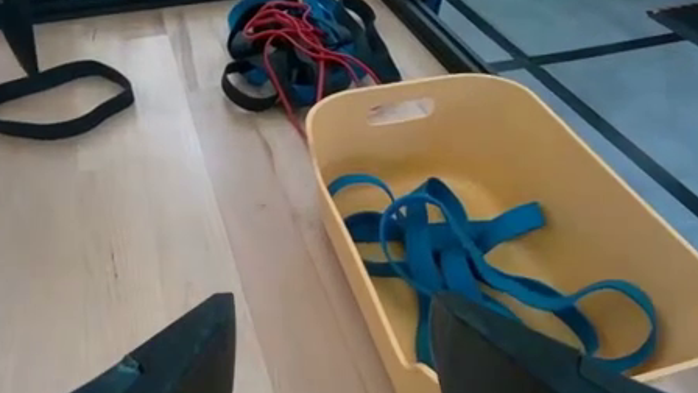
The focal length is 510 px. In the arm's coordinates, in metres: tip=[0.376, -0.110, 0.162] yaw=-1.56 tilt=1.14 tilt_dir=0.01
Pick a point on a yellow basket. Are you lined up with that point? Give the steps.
Yellow basket: pixel (653, 292)
Going straight down, the gripper lands: below the image
Gap right in the image ≈ 0.173 m
Gap up in the image ≈ 0.088 m
Image right, in the arm's axes = (cos(yaw), sin(yaw)) = (cos(-1.56), sin(-1.56)) = (0.011, -1.000)
Image up, in the arm's axes = (-sin(yaw), cos(yaw)) = (1.000, 0.011)
Move = gap right × image right + gap up × image up = 0.173 × (0.011, -1.000) + 0.088 × (1.000, 0.011) = (0.090, -0.172) m
New position = tip + move = (0.376, -0.110) + (0.090, -0.172) = (0.466, -0.282) m
Length of the move = √(0.090² + (-0.172)²) = 0.194 m
Lined up (within 0.02 m)? 0.194 ≥ 0.02, so no
